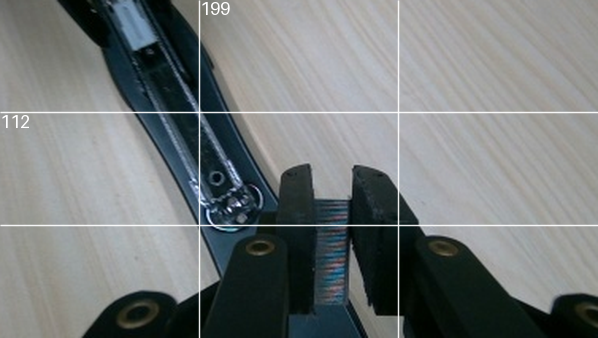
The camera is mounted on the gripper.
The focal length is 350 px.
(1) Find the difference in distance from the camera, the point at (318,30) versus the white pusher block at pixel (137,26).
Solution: 2.0 in
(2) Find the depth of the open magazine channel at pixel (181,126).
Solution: 6.6 in
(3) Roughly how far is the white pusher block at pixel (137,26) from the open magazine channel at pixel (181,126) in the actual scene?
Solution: 2.0 in
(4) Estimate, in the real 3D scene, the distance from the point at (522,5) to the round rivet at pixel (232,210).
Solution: 8.9 in
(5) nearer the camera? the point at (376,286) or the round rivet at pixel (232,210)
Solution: The point at (376,286)
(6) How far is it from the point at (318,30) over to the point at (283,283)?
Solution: 7.4 in
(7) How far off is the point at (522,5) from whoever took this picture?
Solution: 8.7 in
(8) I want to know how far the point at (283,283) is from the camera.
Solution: 2.4 in
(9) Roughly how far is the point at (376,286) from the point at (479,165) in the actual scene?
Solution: 5.7 in
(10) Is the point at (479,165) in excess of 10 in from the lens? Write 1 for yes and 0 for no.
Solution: 0
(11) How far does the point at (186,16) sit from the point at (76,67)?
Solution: 2.8 in
